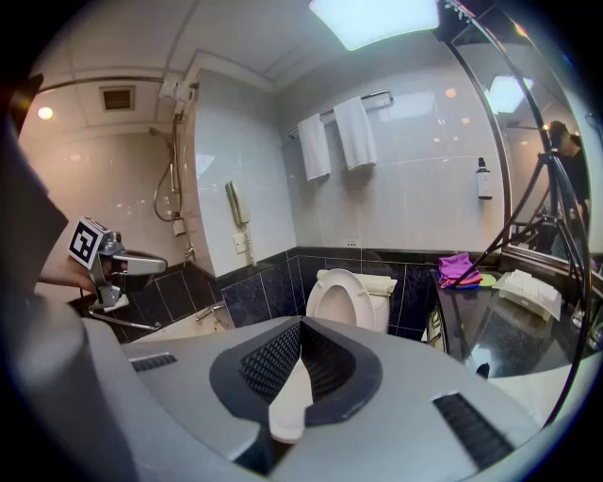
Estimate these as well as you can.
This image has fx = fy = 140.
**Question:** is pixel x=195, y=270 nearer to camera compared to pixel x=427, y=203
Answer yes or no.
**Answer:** No

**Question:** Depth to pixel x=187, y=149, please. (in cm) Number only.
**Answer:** 53.8

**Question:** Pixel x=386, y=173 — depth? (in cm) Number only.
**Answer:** 55.9

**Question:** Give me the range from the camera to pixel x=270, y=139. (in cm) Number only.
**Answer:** 79.3

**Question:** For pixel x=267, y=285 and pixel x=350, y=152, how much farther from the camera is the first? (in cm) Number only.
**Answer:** 26.7

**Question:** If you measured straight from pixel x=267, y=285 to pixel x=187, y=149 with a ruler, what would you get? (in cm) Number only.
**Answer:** 89.1

